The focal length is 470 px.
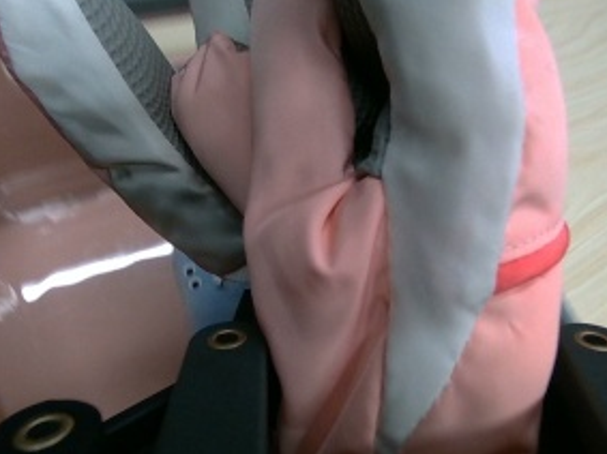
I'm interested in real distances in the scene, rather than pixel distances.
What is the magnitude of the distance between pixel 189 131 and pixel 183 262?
0.489 ft

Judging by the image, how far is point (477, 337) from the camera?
0.062 meters

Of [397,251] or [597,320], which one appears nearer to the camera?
[397,251]

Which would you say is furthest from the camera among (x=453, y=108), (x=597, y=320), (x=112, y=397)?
(x=597, y=320)

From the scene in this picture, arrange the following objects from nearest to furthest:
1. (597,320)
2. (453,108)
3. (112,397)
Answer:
(453,108), (112,397), (597,320)

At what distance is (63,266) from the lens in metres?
0.210

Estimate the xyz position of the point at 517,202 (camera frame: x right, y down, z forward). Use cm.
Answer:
(2.9, -0.3, 6.1)

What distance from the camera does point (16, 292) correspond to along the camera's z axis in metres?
0.201

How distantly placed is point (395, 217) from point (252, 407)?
0.031 meters

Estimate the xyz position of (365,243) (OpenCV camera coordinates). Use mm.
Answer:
(9, 2, 63)

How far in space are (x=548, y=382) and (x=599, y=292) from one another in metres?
0.266

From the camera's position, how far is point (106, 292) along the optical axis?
0.691ft

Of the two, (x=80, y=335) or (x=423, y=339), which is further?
(x=80, y=335)

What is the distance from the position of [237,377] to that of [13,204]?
188mm

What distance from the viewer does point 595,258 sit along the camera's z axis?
0.294 m

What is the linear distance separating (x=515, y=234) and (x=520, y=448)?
33 millimetres

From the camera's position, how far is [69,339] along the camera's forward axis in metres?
0.200

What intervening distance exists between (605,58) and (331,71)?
0.428 m

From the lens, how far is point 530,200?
62mm

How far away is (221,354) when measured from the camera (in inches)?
2.84

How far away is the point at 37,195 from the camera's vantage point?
215 mm

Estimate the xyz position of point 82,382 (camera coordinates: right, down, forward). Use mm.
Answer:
(-90, 64, 196)

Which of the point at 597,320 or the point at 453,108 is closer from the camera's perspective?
the point at 453,108
